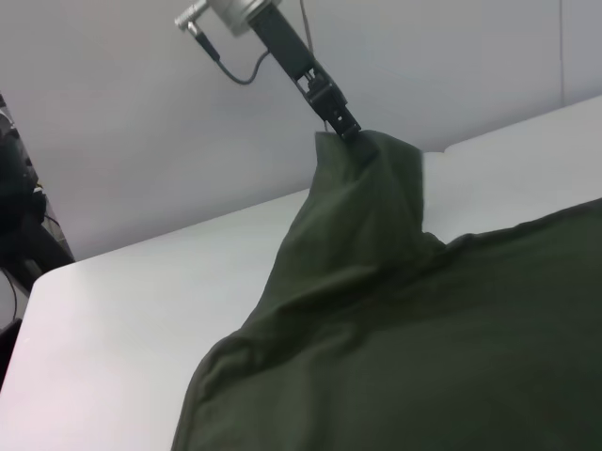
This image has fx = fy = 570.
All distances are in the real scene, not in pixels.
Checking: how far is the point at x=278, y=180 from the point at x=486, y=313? Roughly 18.0 in in a straight line.
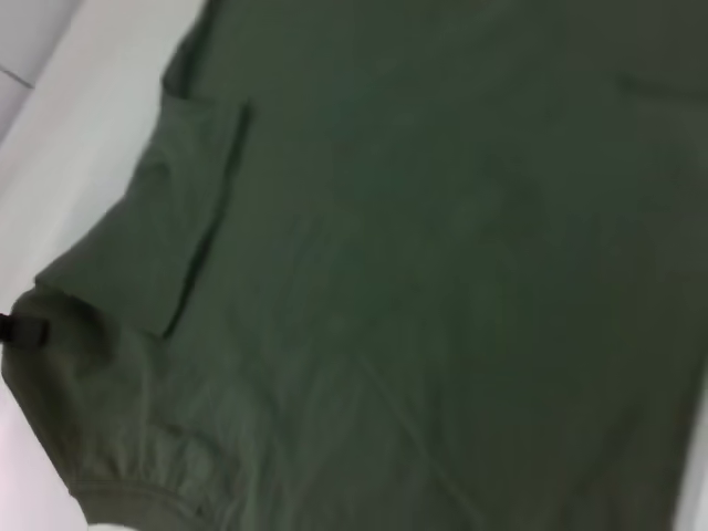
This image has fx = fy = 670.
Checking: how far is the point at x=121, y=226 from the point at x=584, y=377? Roughly 15.3 in in a straight line.
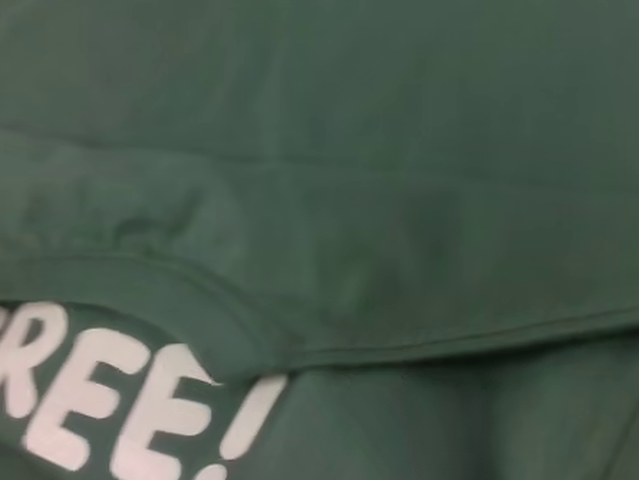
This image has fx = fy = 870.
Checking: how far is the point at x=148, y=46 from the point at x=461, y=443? Roughly 10.9 in in a straight line.
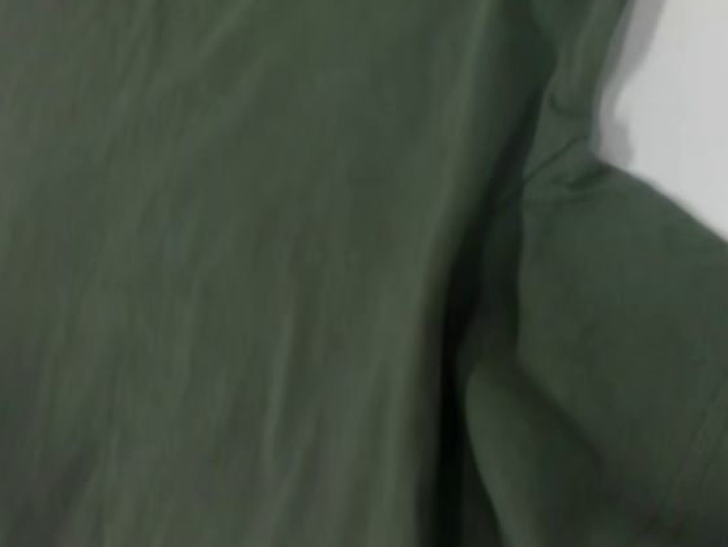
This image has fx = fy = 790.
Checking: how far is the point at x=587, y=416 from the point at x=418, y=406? Roughly 2.2 in in a straight line.
